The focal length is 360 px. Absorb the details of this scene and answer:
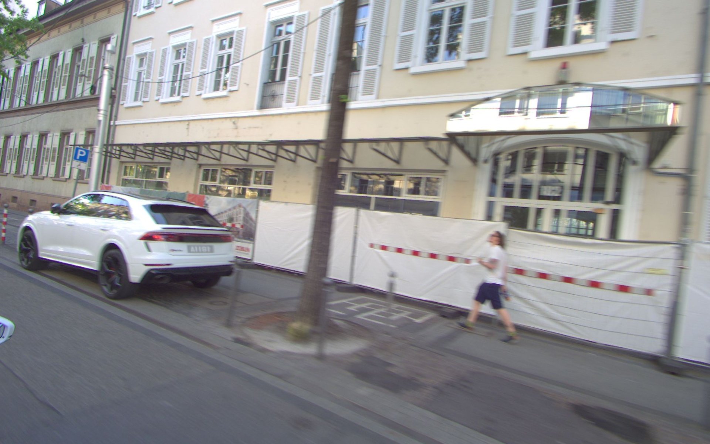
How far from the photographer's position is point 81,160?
11.7m

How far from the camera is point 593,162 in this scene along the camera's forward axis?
24.3 ft

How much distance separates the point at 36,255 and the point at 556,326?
10006mm

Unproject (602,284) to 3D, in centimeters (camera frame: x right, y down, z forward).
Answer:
(420, 86, 621)

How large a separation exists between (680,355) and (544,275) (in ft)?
7.17

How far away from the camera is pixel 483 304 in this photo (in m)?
6.60

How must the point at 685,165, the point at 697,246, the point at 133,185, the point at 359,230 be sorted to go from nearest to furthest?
the point at 697,246, the point at 685,165, the point at 359,230, the point at 133,185

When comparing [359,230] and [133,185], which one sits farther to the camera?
[133,185]

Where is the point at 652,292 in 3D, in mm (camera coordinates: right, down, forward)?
(4770, 949, 5893)

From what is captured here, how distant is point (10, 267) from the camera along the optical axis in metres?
7.34

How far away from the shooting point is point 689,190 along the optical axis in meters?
6.39

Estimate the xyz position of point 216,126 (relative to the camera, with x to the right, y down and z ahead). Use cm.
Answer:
(-507, -369, 1324)

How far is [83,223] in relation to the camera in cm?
642

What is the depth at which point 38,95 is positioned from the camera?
21.9 metres

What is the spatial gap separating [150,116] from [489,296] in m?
15.5

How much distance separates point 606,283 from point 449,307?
122 inches

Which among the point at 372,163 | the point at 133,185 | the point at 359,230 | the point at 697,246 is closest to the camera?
the point at 697,246

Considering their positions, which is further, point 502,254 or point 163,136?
point 163,136

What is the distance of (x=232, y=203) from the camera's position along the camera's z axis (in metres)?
11.4

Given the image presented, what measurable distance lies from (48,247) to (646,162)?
447 inches

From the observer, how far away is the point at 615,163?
723 cm

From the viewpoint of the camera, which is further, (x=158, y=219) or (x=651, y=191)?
(x=651, y=191)

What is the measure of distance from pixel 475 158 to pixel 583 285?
3.37 meters
